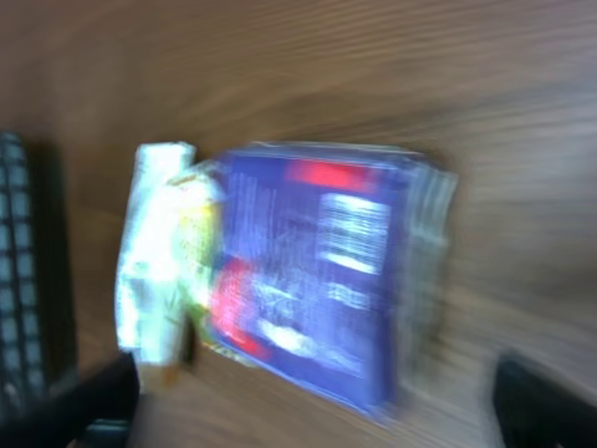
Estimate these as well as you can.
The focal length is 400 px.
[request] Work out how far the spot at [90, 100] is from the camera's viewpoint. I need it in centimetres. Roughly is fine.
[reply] ~46cm
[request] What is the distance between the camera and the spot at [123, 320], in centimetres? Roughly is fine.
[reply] ~35cm
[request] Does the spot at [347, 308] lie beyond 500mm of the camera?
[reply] nope
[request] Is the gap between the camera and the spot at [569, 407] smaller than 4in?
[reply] yep
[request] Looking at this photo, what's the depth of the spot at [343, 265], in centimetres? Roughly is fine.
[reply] ~19cm
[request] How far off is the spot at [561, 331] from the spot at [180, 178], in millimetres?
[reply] ~259mm
